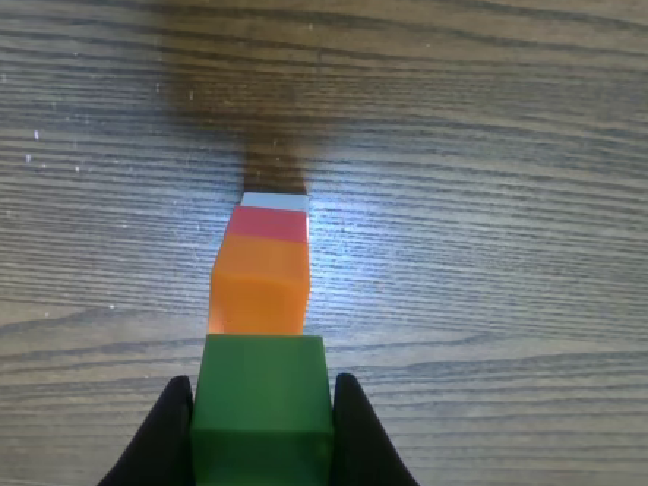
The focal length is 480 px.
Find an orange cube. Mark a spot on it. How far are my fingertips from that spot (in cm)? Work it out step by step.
Where the fingertips would meet: pixel (255, 405), depth ≈ 9.9 cm
Orange cube: pixel (259, 287), depth ≈ 12.6 cm
Forward = object depth − fingertip depth = 12.6 − 9.9 = 2.7 cm
Right of the fingertips ≈ 0.1 cm
Down from the fingertips ≈ -2.3 cm
Total distance = √(forward² + right² + down²) = √(2.7² + 0.1² + (-2.3)²) = 3.5 cm
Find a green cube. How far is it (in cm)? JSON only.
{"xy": [259, 416], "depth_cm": 8.5}
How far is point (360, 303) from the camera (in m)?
0.211
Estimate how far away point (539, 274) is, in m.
0.199
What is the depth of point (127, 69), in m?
0.178
